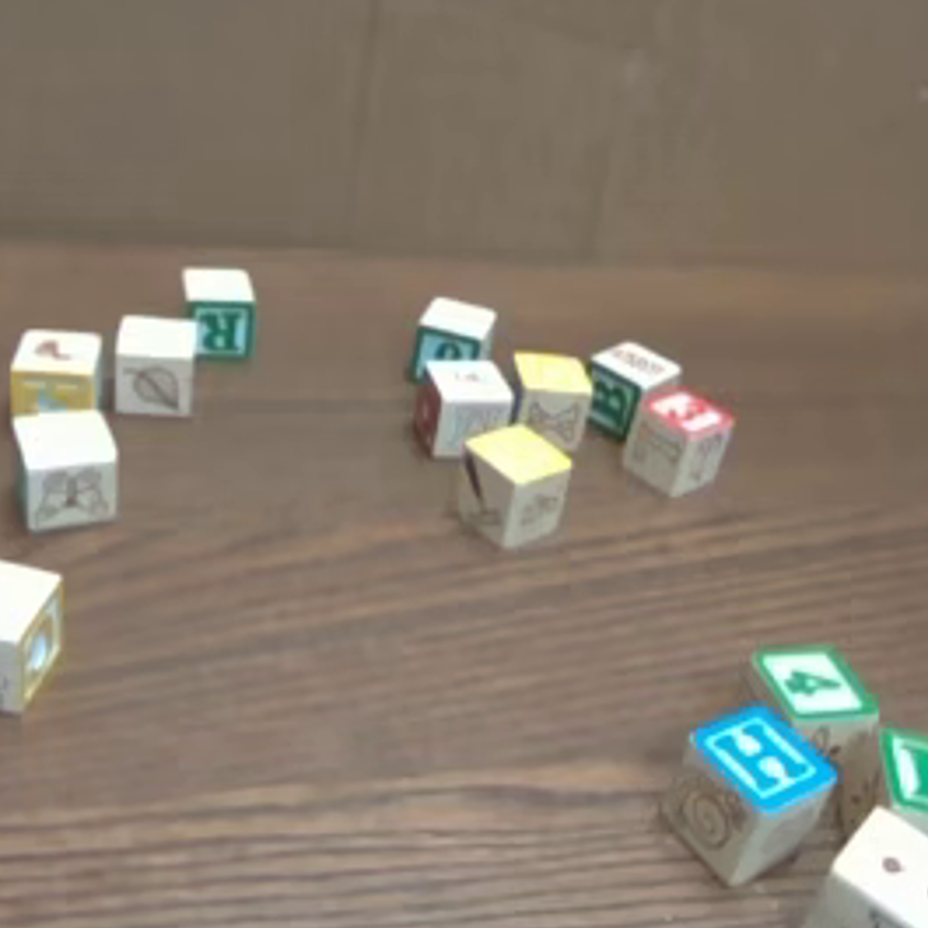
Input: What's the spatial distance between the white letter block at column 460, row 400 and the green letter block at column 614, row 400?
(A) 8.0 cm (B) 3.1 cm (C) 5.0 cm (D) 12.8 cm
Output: A
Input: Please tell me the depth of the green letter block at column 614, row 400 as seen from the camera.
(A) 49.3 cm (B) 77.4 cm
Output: A
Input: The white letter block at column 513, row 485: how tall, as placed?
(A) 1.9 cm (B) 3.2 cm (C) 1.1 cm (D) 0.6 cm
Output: B
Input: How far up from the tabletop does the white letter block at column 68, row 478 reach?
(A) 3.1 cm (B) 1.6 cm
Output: A
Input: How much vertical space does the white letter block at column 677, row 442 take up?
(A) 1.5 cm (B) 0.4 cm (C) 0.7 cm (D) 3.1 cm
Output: D
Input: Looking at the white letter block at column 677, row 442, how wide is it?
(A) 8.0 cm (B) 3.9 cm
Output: B
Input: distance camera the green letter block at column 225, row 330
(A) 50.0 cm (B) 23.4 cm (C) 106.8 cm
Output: A
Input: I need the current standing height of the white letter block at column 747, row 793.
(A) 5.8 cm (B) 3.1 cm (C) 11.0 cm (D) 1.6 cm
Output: B
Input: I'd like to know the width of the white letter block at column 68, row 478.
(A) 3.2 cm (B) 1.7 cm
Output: A
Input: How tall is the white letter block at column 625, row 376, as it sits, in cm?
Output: 3.0 cm
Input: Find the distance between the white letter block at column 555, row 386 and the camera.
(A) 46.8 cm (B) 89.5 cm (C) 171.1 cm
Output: A
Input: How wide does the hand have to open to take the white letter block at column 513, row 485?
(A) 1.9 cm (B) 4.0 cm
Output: B
